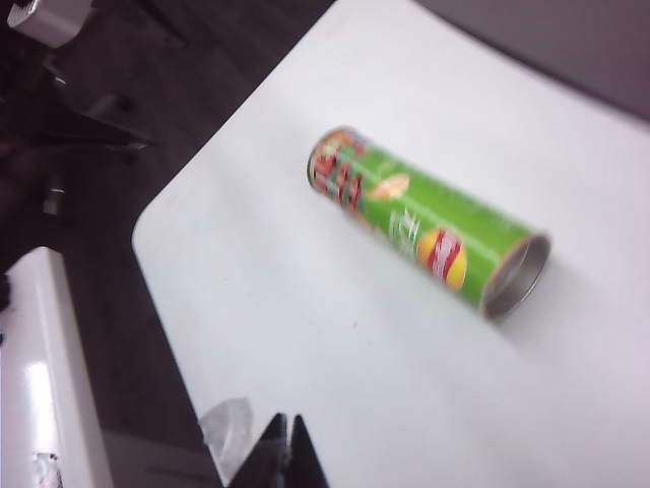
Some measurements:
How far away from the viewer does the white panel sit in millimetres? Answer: 474
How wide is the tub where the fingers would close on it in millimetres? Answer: 62
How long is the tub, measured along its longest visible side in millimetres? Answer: 215
